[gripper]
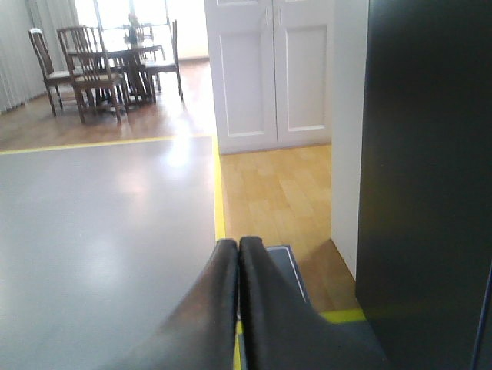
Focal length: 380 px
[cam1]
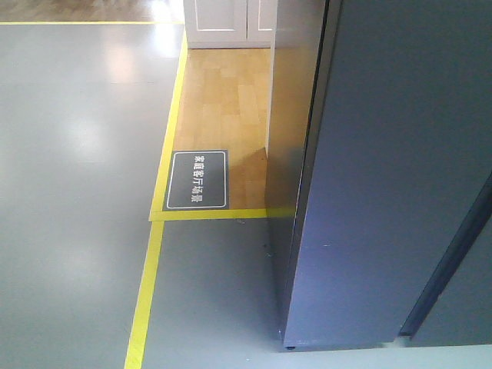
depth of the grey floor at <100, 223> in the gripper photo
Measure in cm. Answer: I'd estimate 198.9 centimeters.
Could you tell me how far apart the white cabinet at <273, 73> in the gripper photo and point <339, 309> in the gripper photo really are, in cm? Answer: Straight line: 162.0 centimeters.
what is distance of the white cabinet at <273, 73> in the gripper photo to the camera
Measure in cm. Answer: Somewhere near 248.8 centimeters.
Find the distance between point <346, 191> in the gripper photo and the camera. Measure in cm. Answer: 142.9 centimeters, roughly.
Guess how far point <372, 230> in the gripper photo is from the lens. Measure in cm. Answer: 113.2 centimeters.
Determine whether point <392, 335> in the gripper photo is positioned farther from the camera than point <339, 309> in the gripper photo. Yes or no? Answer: no
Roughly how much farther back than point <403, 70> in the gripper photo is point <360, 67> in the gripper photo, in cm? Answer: 32.1 centimeters, approximately.
